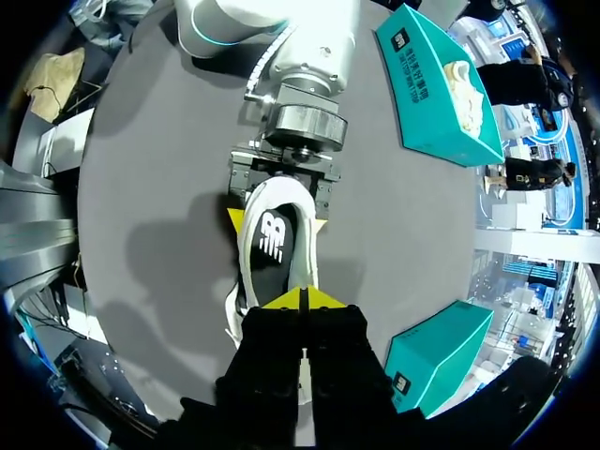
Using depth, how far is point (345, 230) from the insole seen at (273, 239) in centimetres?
12.5 centimetres
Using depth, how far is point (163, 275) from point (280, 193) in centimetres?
22.0 centimetres
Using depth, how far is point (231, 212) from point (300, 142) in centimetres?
10.6 centimetres
